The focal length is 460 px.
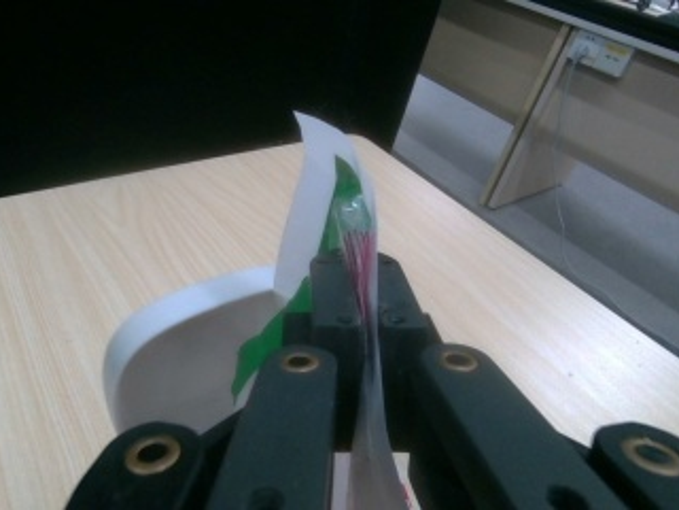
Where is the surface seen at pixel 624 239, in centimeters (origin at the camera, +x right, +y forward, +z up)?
(119.0, 200.9, 6.7)

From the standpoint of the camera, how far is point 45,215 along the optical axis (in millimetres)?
397

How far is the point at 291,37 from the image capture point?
0.888 m

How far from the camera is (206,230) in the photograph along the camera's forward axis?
42.9cm

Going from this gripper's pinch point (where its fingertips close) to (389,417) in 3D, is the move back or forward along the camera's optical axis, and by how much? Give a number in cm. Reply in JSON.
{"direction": "back", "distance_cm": 3.4}

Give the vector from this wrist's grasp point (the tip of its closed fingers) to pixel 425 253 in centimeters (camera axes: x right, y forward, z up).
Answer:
(8.5, 36.0, 0.8)

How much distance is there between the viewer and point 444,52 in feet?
5.978

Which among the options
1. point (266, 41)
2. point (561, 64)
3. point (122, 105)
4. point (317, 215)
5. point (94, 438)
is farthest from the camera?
point (561, 64)

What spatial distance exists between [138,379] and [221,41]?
79.4cm

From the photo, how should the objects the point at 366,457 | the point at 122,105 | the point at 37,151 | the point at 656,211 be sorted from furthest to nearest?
the point at 656,211 > the point at 122,105 > the point at 37,151 > the point at 366,457

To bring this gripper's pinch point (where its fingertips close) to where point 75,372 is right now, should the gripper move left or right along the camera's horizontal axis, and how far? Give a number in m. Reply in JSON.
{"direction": "left", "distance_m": 0.175}

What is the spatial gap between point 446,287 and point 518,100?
1.467 m

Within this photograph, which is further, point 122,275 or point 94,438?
point 122,275

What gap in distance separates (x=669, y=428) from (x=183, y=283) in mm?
394

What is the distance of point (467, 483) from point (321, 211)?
3.05 inches

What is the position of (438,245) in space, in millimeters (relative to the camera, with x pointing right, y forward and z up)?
(101, 488, 10)

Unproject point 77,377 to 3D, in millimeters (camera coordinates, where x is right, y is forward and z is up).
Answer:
(-172, 290, -80)

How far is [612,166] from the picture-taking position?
1.556 metres

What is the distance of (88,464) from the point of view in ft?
0.825

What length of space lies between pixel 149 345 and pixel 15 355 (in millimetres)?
242

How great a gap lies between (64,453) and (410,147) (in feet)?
7.080

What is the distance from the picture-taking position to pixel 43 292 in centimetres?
33.4

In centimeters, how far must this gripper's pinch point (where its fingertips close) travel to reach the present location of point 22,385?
27.1

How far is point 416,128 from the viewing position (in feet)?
7.961

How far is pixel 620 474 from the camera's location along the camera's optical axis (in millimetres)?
56

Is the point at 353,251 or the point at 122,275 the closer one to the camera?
the point at 353,251

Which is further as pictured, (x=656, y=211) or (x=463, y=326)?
(x=656, y=211)
